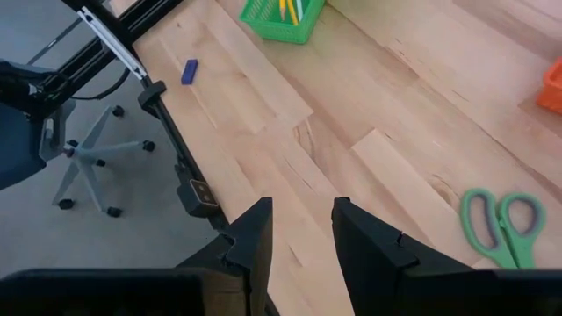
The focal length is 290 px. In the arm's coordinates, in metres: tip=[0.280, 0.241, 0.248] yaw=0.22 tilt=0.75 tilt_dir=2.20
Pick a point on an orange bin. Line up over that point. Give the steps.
Orange bin: pixel (549, 100)
Spot straight below the gripper: (364, 239)
Error right in the picture ≈ 0.209 m
Error up in the picture ≈ 0.142 m
Picture right, in the arm's axes = (cos(yaw), sin(yaw)) = (cos(0.22), sin(0.22)) = (0.976, 0.218)
Picture up, in the arm's axes = (-sin(yaw), cos(yaw)) = (-0.218, 0.976)
Move = error right × picture right + error up × picture up = 0.209 × (0.976, 0.218) + 0.142 × (-0.218, 0.976) = (0.173, 0.184) m
Goal = tip + move = (0.280, 0.241) + (0.173, 0.184) = (0.453, 0.425) m
Length of the move = √(0.173² + 0.184²) = 0.253 m
Lined up before the move (within 0.02 m)? 0.253 ≥ 0.02, so no
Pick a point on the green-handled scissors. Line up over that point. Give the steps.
Green-handled scissors: pixel (510, 253)
Spot straight below the gripper: (364, 239)
Error right in the picture ≈ 0.147 m
Error up in the picture ≈ -0.016 m
Picture right, in the arm's axes = (cos(yaw), sin(yaw)) = (cos(0.22), sin(0.22)) = (0.976, 0.218)
Picture up, in the arm's axes = (-sin(yaw), cos(yaw)) = (-0.218, 0.976)
Move = error right × picture right + error up × picture up = 0.147 × (0.976, 0.218) + (-0.016) × (-0.218, 0.976) = (0.147, 0.016) m
Goal = tip + move = (0.280, 0.241) + (0.147, 0.016) = (0.427, 0.257) m
Length of the move = √(0.147² + 0.016²) = 0.148 m
Lined up before the move (within 0.02 m)? 0.148 ≥ 0.02, so no
